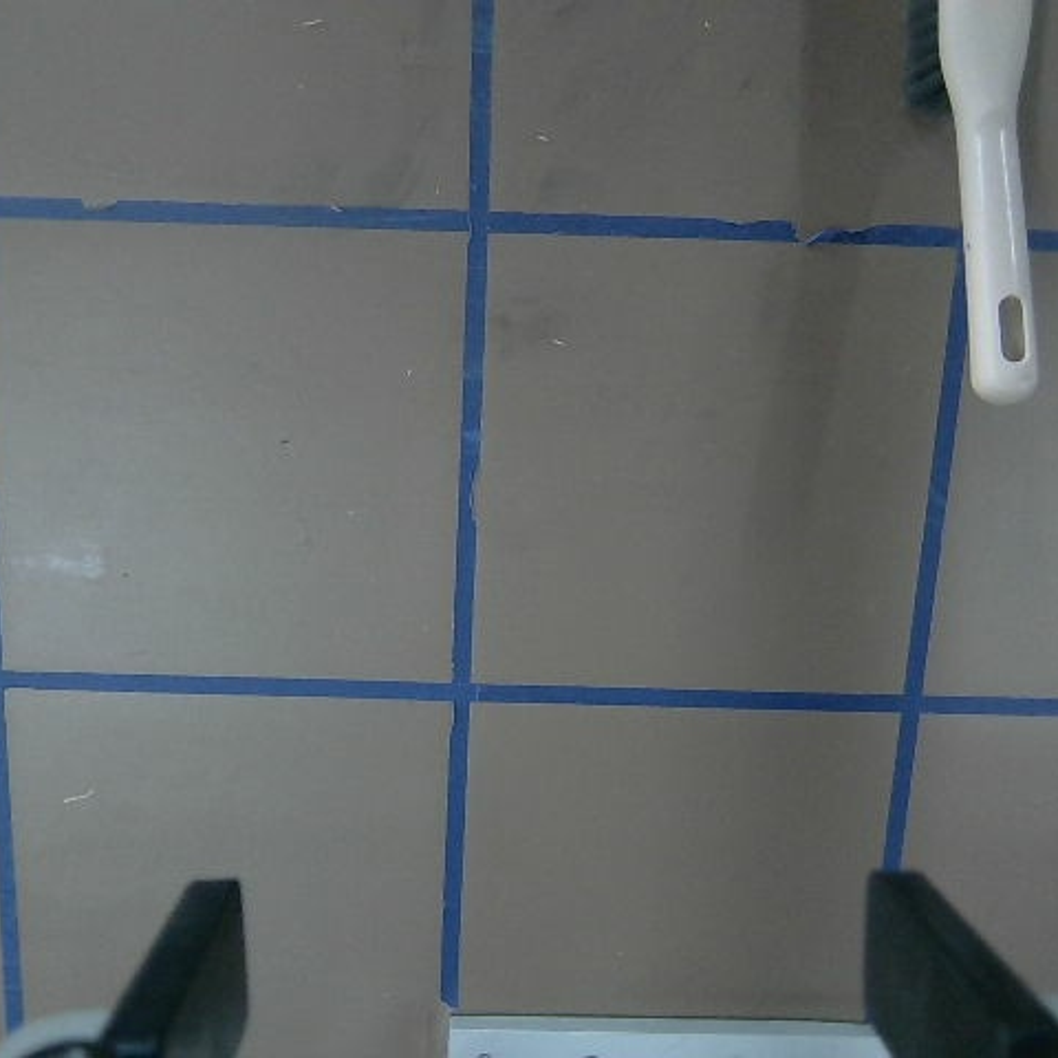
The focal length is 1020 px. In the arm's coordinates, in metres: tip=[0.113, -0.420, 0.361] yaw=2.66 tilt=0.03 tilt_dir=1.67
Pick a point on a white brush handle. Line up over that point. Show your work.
White brush handle: at (981, 31)
Spot straight below the gripper: (493, 557)
Offset right in the picture ~ 0.206 m
Offset up in the picture ~ 0.226 m
Picture right, in the arm's axes = (cos(yaw), sin(yaw)) = (cos(2.66), sin(2.66)) = (-0.886, 0.463)
Picture up, in the arm's axes = (-sin(yaw), cos(yaw)) = (-0.463, -0.886)
Move = offset right * picture right + offset up * picture up = 0.206 * (-0.886, 0.463) + 0.226 * (-0.463, -0.886) = (-0.287, -0.105) m
Target = tip + move = (0.113, -0.420) + (-0.287, -0.105) = (-0.174, -0.525) m
Length of the move = sqrt((-0.287)**2 + (-0.105)**2) = 0.306 m
Lined up already (within 0.02 m)? 0.306 >= 0.02, so no
